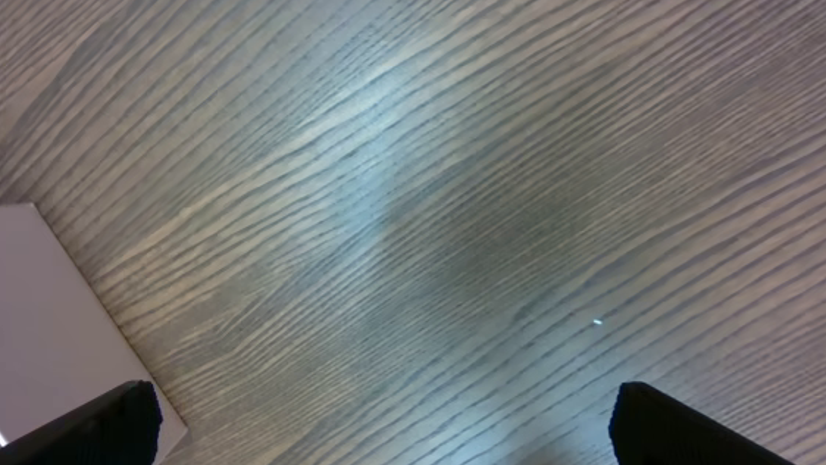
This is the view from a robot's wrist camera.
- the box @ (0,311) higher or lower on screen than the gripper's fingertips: higher
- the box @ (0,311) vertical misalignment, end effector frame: down 7.0 cm
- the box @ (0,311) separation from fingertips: 25.5 cm
